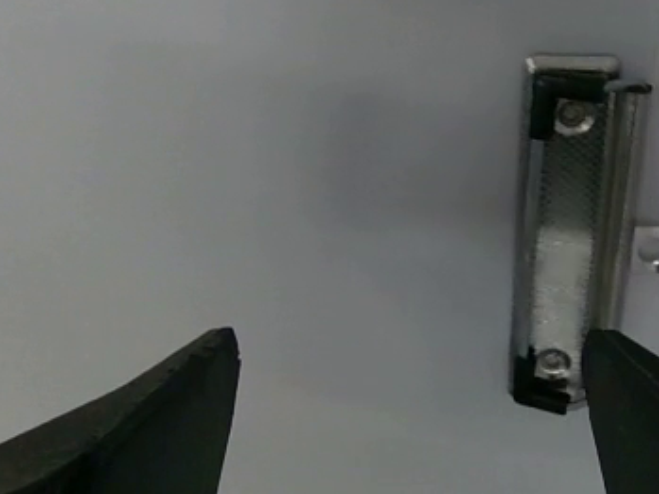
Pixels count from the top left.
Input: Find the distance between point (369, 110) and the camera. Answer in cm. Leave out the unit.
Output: 18.0
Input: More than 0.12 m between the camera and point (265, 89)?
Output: yes
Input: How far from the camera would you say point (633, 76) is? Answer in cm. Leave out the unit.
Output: 16.3
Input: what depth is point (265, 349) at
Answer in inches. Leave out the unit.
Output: 8.8
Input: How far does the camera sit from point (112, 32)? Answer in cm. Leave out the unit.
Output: 18.3
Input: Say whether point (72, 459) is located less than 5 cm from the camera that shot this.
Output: no
